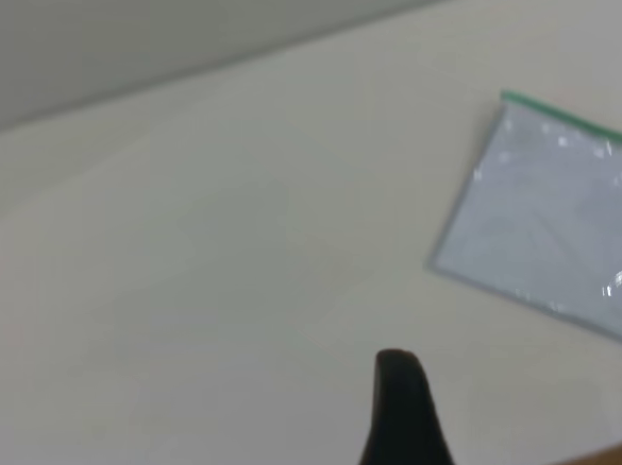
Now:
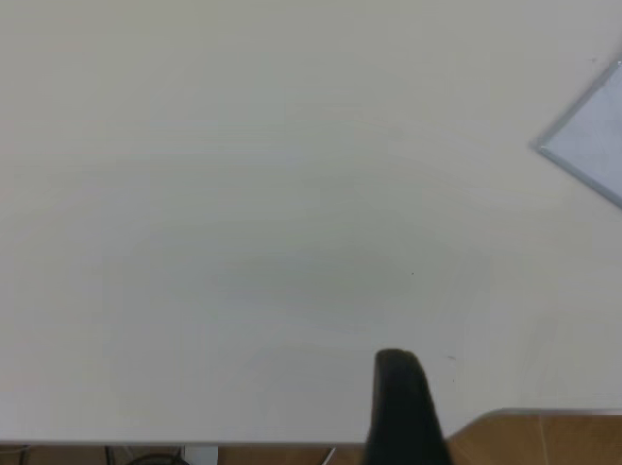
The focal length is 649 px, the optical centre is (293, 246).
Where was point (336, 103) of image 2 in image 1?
[262, 278]
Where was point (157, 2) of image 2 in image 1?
[89, 234]
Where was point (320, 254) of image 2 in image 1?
[289, 415]
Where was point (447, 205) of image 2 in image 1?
[374, 339]
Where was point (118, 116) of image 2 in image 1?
[88, 347]
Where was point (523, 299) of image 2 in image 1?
[456, 402]
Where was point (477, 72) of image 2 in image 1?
[364, 217]
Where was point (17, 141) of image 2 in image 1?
[10, 398]
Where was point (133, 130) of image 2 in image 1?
[104, 355]
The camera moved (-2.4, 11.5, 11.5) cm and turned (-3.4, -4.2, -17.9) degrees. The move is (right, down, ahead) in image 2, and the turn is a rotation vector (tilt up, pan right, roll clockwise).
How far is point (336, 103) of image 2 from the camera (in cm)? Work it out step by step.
Same point in image 1: (262, 278)
Lens distortion: small
Corrected for the turn = (262, 278) rotated by (3.4, 4.2, 17.9) degrees = (306, 236)
Shift in y = 236 - 103 = 133 px
Pixels from centre = 236 - 246 = -10 px
Depth = (focal length · move down - pixels from centre · move ahead) / shift = (649 · 11.5 - (-10) · 11.5) / 133 = (7463.5 - (-115)) / 133 = 7578.5 / 133 = 57.0 cm
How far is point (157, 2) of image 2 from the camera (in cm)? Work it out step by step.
Same point in image 1: (89, 234)
Lens distortion: small
Corrected for the turn = (89, 234) rotated by (3.4, 4.2, 17.9) degrees = (158, 143)
Shift in y = 143 - 2 = 141 px
Pixels from centre = 143 - 246 = -103 px
Depth = (focal length · move down - pixels from centre · move ahead) / shift = (649 · 11.5 - (-103) · 11.5) / 141 = (7463.5 - (-1184.5)) / 141 = 8648 / 141 = 61.3 cm
